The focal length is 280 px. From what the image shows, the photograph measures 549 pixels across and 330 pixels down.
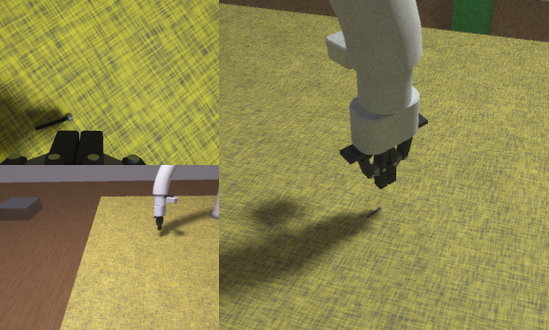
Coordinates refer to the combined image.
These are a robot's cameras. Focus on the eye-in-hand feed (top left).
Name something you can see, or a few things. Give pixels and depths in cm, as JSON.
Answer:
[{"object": "bolt", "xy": [43, 126], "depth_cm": 17.1}]

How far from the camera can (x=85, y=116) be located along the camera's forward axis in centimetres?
18.0

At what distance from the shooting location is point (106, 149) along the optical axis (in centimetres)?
18.3

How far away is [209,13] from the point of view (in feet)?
0.650

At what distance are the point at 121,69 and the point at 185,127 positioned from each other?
0.200ft

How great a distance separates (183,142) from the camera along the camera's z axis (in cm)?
19.5

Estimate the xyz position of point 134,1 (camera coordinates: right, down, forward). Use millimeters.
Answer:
(17, -55, 186)

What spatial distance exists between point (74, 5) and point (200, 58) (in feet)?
0.313

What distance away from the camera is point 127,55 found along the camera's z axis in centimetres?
18.5

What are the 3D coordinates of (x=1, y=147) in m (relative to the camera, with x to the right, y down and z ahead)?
(-0.066, 0.040, 0.169)

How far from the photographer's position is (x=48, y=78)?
174 mm

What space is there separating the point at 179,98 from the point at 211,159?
5.0 centimetres

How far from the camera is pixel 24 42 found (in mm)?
171

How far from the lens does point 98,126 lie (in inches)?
7.15

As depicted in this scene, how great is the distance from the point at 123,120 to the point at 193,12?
3.54 inches
